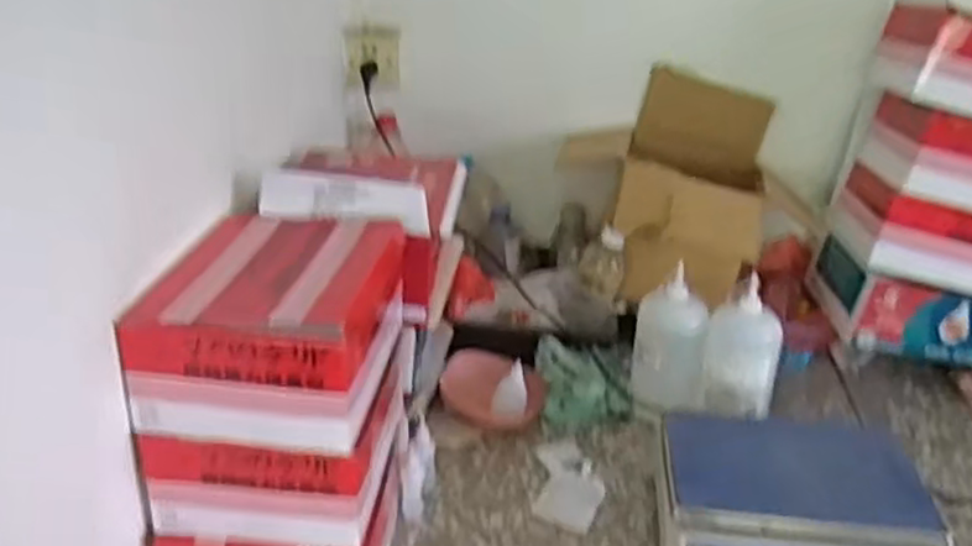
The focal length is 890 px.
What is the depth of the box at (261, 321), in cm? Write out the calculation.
Edges: (115, 333), (399, 333)
True size ≈ 27.3 cm
Apparent size = 399 - 115 = 284 px
Depth = focal length * true size / apparent size = 890 * 27.3 / 284 = 85.6 cm
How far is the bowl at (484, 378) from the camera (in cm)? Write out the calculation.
Edges: (441, 373), (539, 413)
True size ≈ 14.1 cm
Apparent size = sqrt((539 - 441)^2 + (413 - 373)^2) = 106 px
Depth = focal length * true size / apparent size = 890 * 14.1 / 106 = 118.4 cm
